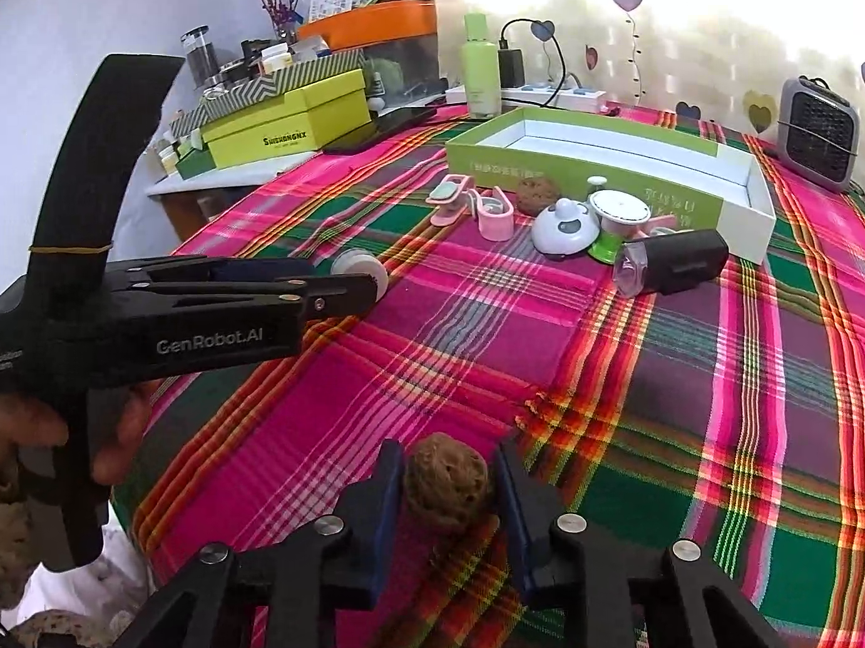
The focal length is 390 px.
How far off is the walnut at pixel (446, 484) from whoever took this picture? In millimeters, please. Roughly 97 millimeters.
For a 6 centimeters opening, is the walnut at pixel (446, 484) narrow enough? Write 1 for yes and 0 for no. 1
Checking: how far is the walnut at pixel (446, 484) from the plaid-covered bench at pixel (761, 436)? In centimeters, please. Roughly 12.5 centimeters.
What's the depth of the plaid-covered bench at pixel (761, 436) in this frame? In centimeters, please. Roughly 11.1 centimeters.
